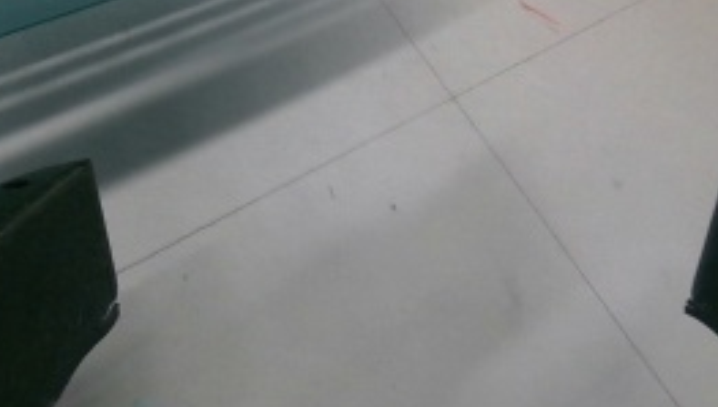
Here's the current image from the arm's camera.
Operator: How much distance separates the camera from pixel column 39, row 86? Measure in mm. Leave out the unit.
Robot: 128
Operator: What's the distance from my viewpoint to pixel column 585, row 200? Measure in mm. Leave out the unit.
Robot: 150
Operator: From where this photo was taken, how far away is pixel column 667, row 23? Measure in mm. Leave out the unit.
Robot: 182
